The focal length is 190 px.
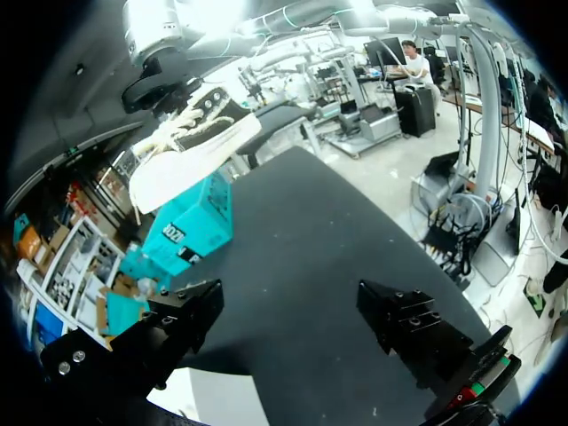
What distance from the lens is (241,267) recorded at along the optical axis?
1.474 feet

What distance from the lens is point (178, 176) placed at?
0.556 feet

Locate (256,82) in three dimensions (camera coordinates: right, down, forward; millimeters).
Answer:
(-277, -1116, 1223)

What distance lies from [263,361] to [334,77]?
3.596m

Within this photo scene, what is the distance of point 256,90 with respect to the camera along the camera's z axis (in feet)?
4.287

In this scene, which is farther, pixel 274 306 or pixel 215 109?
pixel 274 306

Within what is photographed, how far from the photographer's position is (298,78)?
393.6cm

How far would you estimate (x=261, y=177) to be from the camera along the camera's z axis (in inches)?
30.12

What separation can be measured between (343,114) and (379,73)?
0.773m

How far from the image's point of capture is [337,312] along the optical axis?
277 millimetres

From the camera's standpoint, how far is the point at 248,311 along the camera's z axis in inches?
13.83

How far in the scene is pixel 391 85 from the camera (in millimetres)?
1500

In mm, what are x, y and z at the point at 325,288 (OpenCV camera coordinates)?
(64, 127, 319)

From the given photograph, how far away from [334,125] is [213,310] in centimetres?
308.2

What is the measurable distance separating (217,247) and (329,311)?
1.296 ft

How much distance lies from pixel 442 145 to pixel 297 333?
7.092ft

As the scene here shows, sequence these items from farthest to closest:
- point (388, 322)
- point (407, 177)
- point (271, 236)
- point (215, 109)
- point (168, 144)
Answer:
1. point (407, 177)
2. point (271, 236)
3. point (215, 109)
4. point (168, 144)
5. point (388, 322)

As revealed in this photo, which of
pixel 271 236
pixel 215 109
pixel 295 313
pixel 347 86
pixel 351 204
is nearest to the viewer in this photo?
pixel 215 109

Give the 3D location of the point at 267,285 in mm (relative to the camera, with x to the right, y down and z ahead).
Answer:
(-47, 142, 380)

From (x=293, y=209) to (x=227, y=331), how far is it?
0.352 meters

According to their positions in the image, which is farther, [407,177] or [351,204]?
[407,177]

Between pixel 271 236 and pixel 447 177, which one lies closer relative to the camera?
pixel 271 236

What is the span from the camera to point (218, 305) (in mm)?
98
